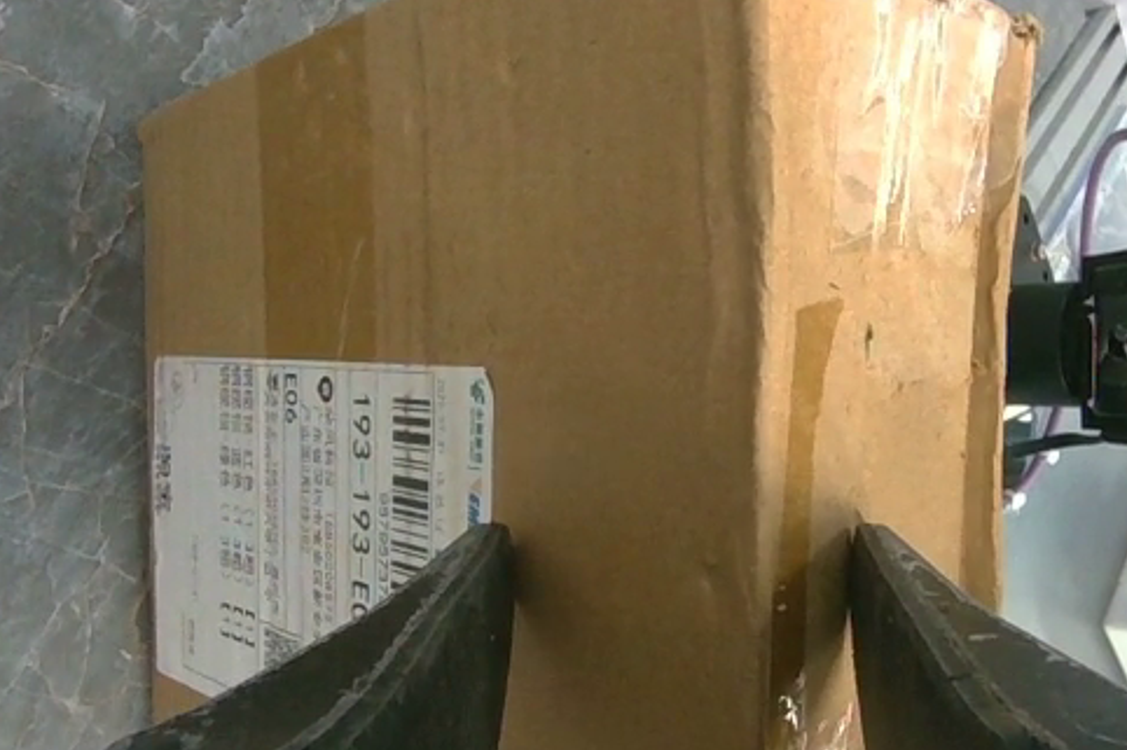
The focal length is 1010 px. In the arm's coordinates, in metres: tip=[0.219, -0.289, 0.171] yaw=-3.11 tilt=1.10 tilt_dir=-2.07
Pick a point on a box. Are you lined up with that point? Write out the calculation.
Box: pixel (611, 190)
Where the gripper would land if it went straight down: (240, 489)
Offset right in the image ~ -0.026 m, ignoring height (the point only appears right of the landing spot because of the viewpoint)
Offset up in the image ~ 0.047 m
Image right, in the arm's axes = (cos(yaw), sin(yaw)) = (cos(-3.11), sin(-3.11)) = (-1.000, -0.032)
Image up, in the arm's axes = (-sin(yaw), cos(yaw)) = (0.032, -1.000)
Move = offset right * image right + offset up * image up = -0.026 * (-1.000, -0.032) + 0.047 * (0.032, -1.000) = (0.028, -0.046) m
New position = tip + move = (0.219, -0.289) + (0.028, -0.046) = (0.247, -0.335) m
Distance to move = sqrt(0.028**2 + (-0.046)**2) = 0.054 m
Lined up (within 0.02 m)? 0.054 >= 0.02, so no
